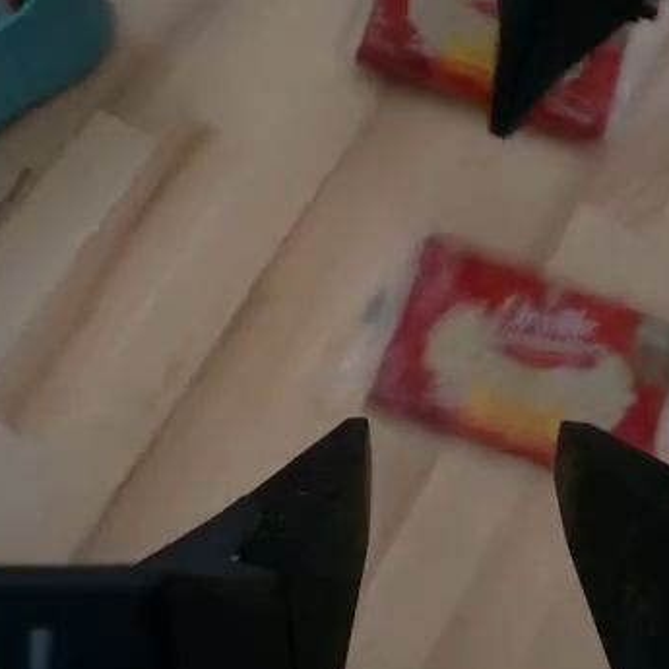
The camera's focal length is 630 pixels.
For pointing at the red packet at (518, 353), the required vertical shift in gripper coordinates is down.
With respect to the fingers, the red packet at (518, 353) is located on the right.
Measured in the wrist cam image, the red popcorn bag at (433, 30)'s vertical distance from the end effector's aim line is 103 mm up.
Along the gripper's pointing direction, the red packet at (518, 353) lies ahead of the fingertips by 249 mm.
